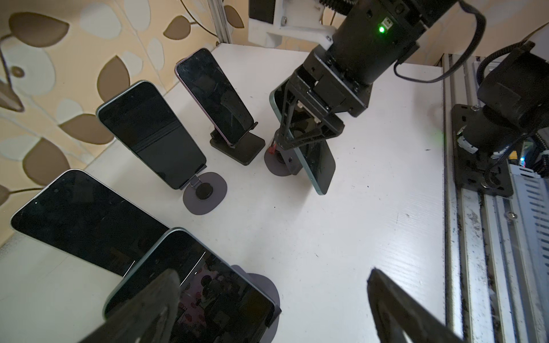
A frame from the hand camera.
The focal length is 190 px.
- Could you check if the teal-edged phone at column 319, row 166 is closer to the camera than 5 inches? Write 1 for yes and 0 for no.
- 0
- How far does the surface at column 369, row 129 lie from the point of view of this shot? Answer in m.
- 0.407 metres
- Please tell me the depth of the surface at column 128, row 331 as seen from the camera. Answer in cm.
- 6.3 centimetres
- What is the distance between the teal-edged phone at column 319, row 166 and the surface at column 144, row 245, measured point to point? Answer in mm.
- 250 millimetres
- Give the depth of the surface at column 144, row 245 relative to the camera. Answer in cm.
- 25.2 centimetres
